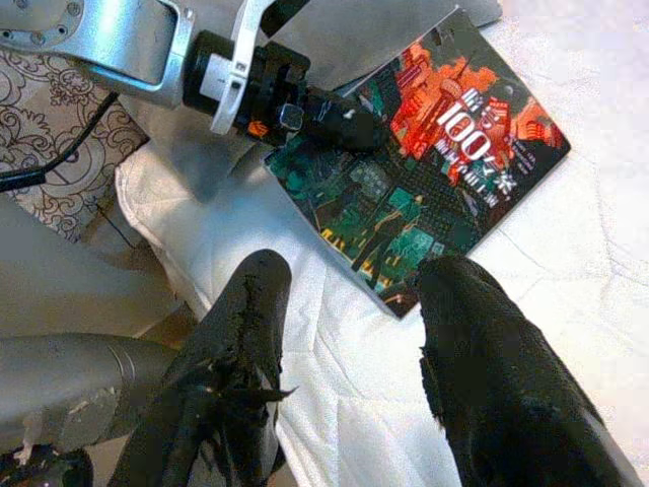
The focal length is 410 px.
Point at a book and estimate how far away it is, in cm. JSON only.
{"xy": [474, 141], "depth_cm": 29.8}
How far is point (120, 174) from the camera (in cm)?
46.2
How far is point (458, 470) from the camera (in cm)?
7.5
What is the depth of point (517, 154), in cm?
29.7
